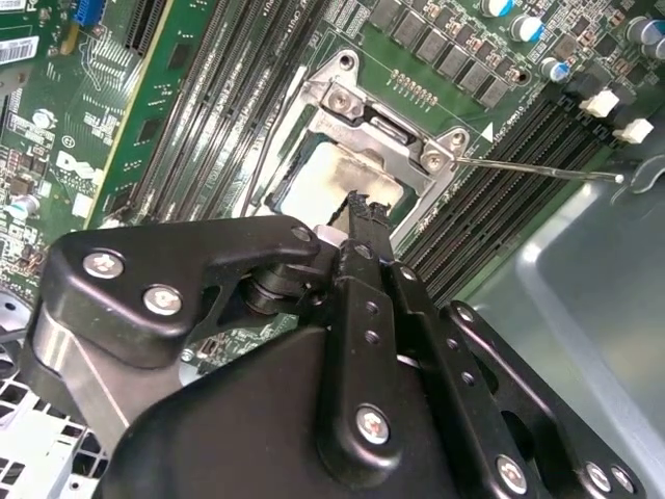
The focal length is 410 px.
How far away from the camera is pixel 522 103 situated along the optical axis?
0.540ft

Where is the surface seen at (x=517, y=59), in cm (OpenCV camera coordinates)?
(7.1, -7.2, 15.6)

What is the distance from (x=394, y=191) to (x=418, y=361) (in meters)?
0.098

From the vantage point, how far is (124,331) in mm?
64

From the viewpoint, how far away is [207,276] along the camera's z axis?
0.274 ft

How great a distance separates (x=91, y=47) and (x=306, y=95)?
8.1 cm

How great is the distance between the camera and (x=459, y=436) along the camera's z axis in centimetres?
7.1

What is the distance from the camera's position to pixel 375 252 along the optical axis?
132 millimetres

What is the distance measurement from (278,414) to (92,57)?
6.11 inches

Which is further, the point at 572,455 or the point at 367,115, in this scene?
the point at 367,115

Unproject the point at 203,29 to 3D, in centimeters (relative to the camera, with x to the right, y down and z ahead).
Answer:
(-4.5, -7.6, 14.3)

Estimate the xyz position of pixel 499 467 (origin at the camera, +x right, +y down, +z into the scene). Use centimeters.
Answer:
(2.7, 3.5, 6.5)

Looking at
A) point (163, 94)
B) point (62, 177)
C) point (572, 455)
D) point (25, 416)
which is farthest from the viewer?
point (25, 416)

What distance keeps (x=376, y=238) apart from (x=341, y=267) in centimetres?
3.5

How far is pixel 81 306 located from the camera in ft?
0.210

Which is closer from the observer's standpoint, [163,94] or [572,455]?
[572,455]

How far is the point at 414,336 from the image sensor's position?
0.098m

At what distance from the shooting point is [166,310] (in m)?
0.068

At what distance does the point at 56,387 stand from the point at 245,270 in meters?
0.042

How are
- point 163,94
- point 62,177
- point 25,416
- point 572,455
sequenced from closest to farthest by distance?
point 572,455 < point 163,94 < point 62,177 < point 25,416

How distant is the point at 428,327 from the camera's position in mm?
97

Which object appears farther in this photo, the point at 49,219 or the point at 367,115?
the point at 49,219

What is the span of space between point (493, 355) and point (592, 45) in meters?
0.127
